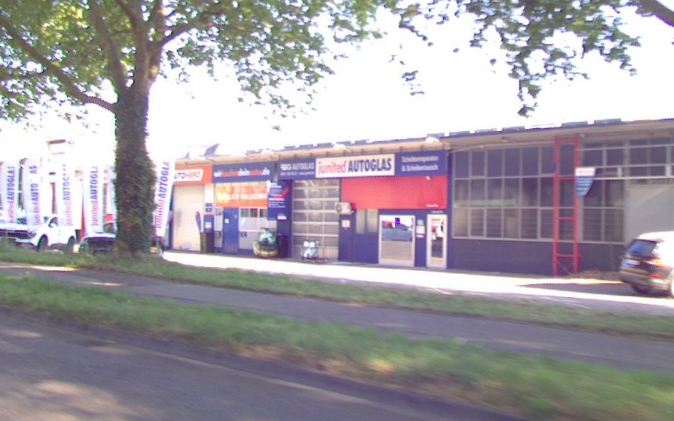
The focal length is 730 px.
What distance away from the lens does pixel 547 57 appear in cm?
1668

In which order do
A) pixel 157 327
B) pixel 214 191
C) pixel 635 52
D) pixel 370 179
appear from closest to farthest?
pixel 157 327 → pixel 635 52 → pixel 370 179 → pixel 214 191

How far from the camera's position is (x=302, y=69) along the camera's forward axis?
20.9 metres

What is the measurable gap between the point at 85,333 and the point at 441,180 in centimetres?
2105

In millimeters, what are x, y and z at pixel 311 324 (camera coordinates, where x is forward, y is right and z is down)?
(10655, -350, 1609)

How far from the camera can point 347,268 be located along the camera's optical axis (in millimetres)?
33510

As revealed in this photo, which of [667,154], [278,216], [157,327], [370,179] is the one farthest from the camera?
[278,216]

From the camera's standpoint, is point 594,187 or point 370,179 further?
point 370,179

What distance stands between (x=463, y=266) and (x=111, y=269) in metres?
13.8

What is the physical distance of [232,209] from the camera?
1570 inches

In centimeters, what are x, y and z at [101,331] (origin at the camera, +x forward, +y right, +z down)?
(1008, -315, 158)

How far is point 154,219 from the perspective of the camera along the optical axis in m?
18.9

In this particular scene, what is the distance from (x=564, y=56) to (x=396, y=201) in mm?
15613

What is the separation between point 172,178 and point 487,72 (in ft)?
30.6

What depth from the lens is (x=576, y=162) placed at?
25.2 meters

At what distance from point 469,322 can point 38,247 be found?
2289cm

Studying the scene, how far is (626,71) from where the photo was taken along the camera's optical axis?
15644 mm

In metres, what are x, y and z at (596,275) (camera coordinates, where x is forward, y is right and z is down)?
(24.86, 9.08, 2.22)

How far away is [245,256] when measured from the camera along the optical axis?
3899 cm

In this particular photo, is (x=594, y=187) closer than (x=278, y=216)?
Yes

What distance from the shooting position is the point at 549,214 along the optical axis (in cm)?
2863

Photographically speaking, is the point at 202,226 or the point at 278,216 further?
the point at 202,226

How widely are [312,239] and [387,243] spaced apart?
554 cm
